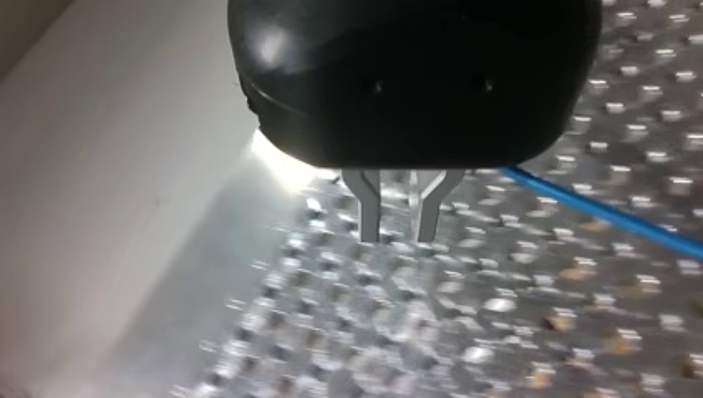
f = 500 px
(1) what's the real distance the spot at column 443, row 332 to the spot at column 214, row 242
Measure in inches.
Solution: I get 4.7 in.
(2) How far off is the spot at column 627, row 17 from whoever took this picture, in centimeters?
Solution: Close to 22.4 cm.
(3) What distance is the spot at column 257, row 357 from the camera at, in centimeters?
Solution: Somewhere near 20.3 cm.
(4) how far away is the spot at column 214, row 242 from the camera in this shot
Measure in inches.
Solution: Roughly 9.6 in.
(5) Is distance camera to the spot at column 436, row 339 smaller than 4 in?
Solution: no
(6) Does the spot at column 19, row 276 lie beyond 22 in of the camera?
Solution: no
